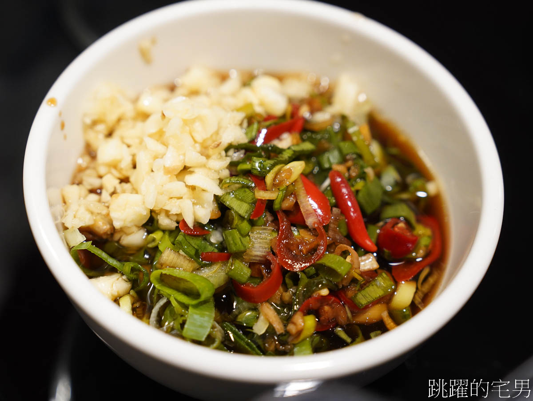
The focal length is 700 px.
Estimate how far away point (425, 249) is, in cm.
15.4
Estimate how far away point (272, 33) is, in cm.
17.4
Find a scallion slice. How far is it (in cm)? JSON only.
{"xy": [119, 265], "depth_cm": 14.0}
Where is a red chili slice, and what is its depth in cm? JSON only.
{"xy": [351, 210], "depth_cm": 14.8}
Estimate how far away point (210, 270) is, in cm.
13.9
